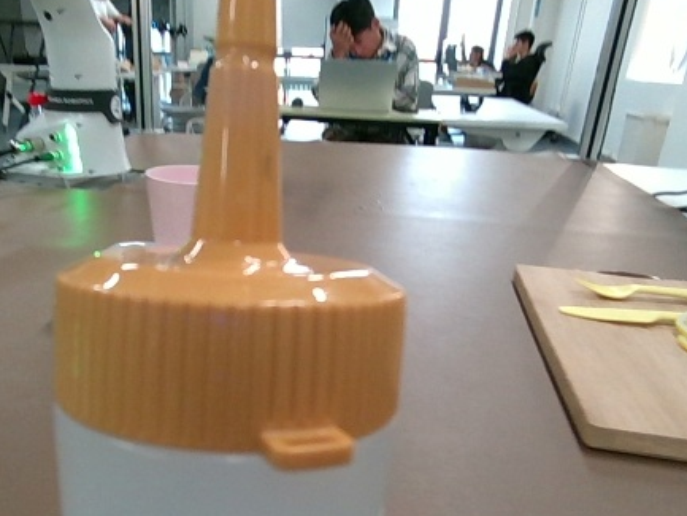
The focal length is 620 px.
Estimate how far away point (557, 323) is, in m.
0.515
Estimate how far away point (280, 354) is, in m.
0.068
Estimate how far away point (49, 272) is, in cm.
62.9
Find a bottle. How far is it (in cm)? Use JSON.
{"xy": [229, 364], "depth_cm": 6.7}
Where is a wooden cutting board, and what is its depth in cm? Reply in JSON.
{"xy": [638, 396], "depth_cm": 40.4}
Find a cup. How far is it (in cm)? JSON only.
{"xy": [168, 181], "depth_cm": 47.2}
